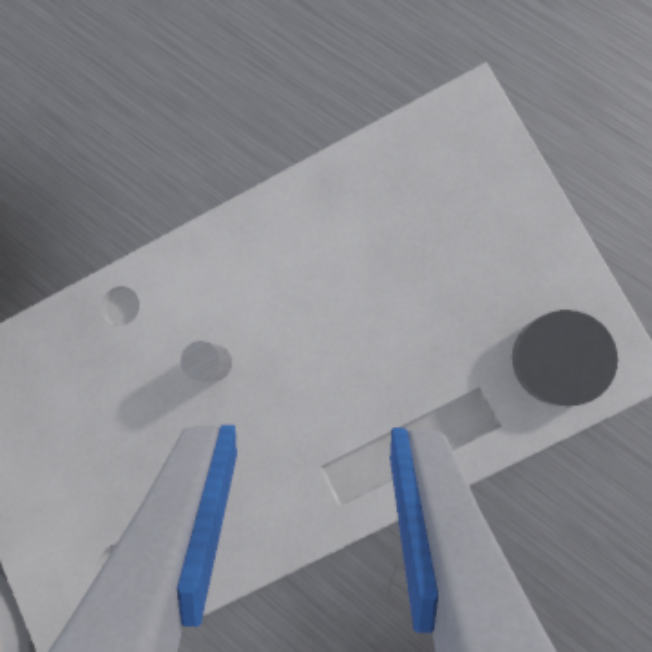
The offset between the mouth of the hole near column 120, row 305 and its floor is 0.4 centimeters.
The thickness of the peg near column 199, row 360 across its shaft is 1.1 centimeters.
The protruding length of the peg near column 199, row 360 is 1.5 centimeters.
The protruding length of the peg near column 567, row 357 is 0.8 centimeters.
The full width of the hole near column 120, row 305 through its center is 1.3 centimeters.
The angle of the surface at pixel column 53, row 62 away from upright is 90°.
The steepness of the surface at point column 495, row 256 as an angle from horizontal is 0°.
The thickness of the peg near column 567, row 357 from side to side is 2.6 centimeters.
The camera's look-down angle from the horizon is 82°.
